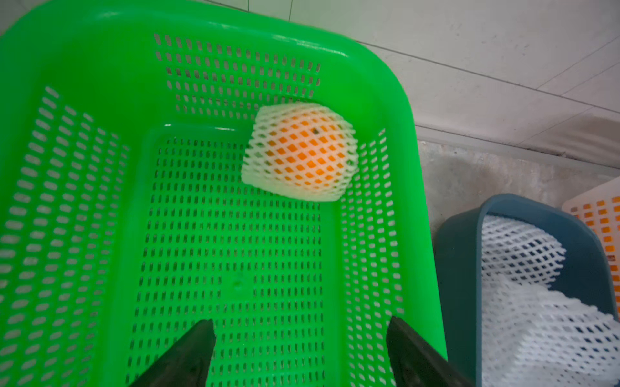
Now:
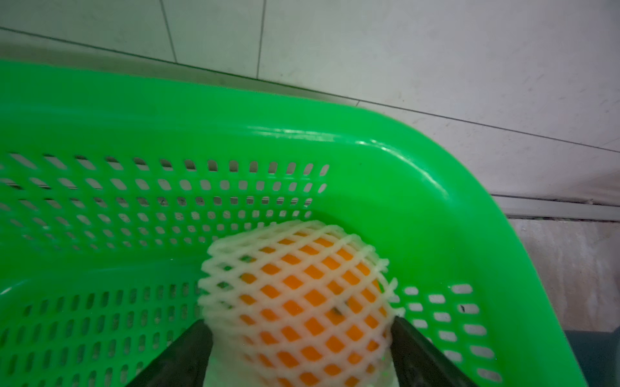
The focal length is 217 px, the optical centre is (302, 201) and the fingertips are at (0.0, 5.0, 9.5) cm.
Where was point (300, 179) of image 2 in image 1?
[306, 72]
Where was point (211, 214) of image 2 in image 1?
[260, 95]
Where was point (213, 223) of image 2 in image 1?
[260, 103]
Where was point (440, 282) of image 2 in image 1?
[374, 133]
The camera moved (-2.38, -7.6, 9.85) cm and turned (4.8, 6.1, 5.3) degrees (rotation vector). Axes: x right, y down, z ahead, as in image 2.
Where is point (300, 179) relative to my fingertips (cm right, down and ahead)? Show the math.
Match in image 1: (306, 72)
Lens distortion: small, but non-square pixels can throw off triangulation
Depth ≈ 9.3 cm
Right of the camera = (x − centre x) × depth ÷ focal length = (300 − 302) × 9.3 ÷ 217 = -0.1 cm
Down from the camera = (y − centre y) × depth ÷ focal length = (179 − 201) × 9.3 ÷ 217 = -0.9 cm
From the fingertips = (right, down, depth) − fingertips = (-0.1, -0.9, 9.3) − (0.0, 5.0, 9.5) = (-0.1, -5.9, -0.2) cm
If I closed now, would that point be between the fingertips? no
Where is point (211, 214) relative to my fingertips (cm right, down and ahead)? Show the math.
Match in image 1: (260, 95)
Lens distortion: small, but non-square pixels can throw off triangulation
Depth ≈ 10.7 cm
Right of the camera = (x − centre x) × depth ÷ focal length = (211 − 302) × 10.7 ÷ 217 = -4.5 cm
Down from the camera = (y − centre y) × depth ÷ focal length = (214 − 201) × 10.7 ÷ 217 = 0.6 cm
From the fingertips = (right, down, depth) − fingertips = (-4.5, 0.6, 10.7) − (0.0, 5.0, 9.5) = (-4.5, -4.4, 1.2) cm
If I closed now, would that point be between the fingertips? no
